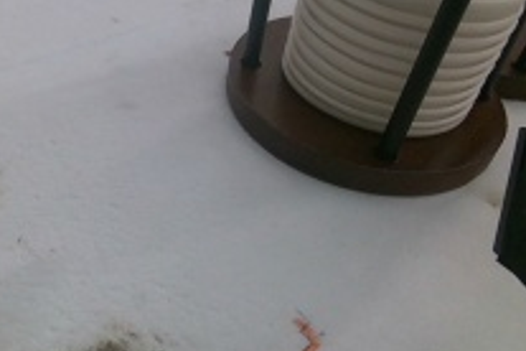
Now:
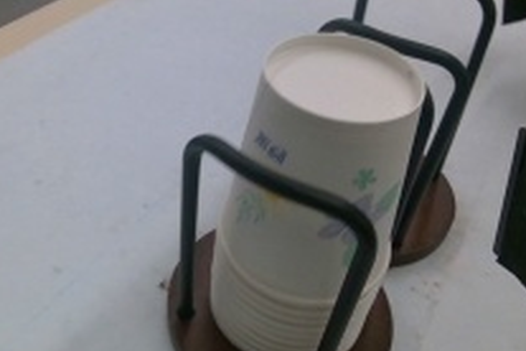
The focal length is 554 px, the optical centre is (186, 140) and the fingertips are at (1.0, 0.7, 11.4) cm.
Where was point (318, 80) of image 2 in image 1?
out of view
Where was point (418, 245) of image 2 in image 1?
out of view
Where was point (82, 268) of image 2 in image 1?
[143, 24]
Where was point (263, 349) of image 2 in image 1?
[334, 90]
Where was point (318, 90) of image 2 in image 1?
out of view
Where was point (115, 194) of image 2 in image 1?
out of view
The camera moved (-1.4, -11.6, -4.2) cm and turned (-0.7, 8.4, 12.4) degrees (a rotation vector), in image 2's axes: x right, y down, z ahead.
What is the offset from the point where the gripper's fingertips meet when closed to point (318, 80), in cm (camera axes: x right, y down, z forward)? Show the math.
Same point in image 1: out of view, so can't triangulate
Depth: about 18.6 cm
Right of the camera = (x - centre x) * depth / focal length = (318 - 186) * 18.6 / 554 = 4.4 cm
Down from the camera = (y - centre y) * depth / focal length = (80 - 140) * 18.6 / 554 = -2.0 cm
Offset = (right, down, depth) - fingertips = (4.4, -2.0, 18.6) - (1.0, 0.7, 11.4) = (3.4, -2.7, 7.2) cm
Between the fingers? no
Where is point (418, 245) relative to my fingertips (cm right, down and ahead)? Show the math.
Same point in image 1: out of view, so can't triangulate
Depth: about 29.6 cm
Right of the camera = (x - centre x) * depth / focal length = (418 - 186) * 29.6 / 554 = 12.4 cm
Down from the camera = (y - centre y) * depth / focal length = (245 - 140) * 29.6 / 554 = 5.6 cm
Offset = (right, down, depth) - fingertips = (12.4, 5.6, 29.6) - (1.0, 0.7, 11.4) = (11.4, 4.9, 18.2) cm
Between the fingers? no
